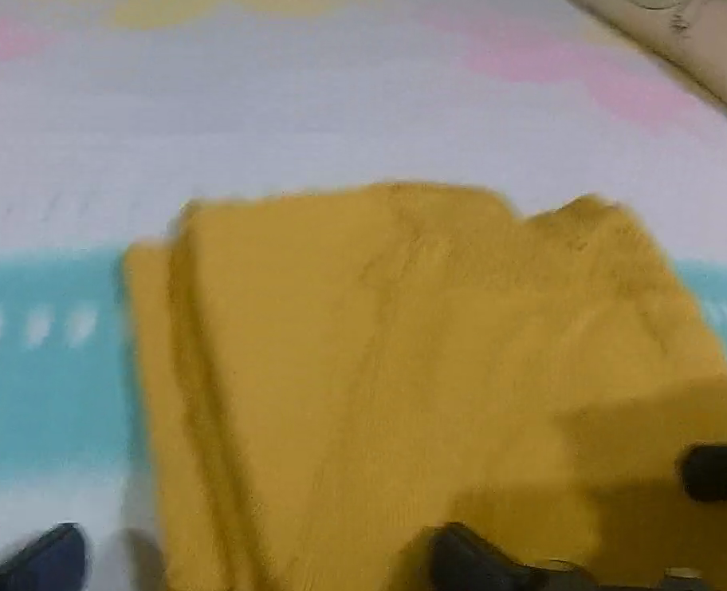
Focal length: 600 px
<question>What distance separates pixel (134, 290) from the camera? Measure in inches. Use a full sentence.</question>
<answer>Pixel (134, 290) has a depth from the camera of 8.0 inches.</answer>
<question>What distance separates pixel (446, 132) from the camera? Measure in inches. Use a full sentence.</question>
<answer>Pixel (446, 132) has a depth from the camera of 13.7 inches.</answer>
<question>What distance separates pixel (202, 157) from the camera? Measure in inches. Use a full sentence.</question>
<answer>Pixel (202, 157) has a depth from the camera of 11.1 inches.</answer>
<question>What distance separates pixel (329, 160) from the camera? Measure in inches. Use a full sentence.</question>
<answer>Pixel (329, 160) has a depth from the camera of 11.7 inches.</answer>
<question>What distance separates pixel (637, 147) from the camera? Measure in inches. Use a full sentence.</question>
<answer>Pixel (637, 147) has a depth from the camera of 16.0 inches.</answer>
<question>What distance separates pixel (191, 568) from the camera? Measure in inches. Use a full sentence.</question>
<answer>Pixel (191, 568) has a depth from the camera of 5.2 inches.</answer>
